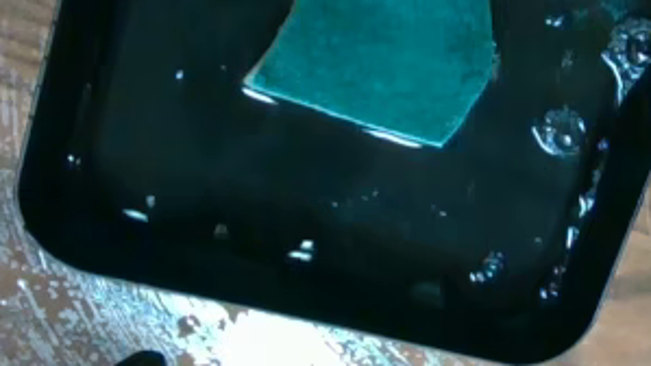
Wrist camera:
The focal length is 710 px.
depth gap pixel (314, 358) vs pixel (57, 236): 1.7in
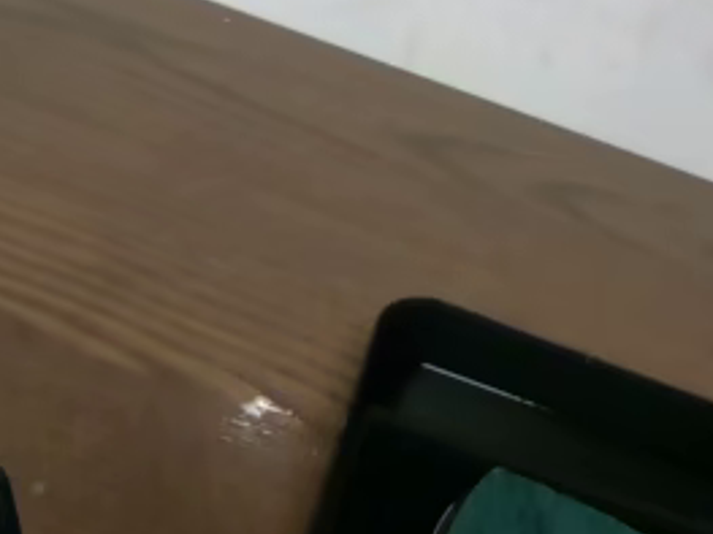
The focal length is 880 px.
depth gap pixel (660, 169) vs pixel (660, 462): 10.2in
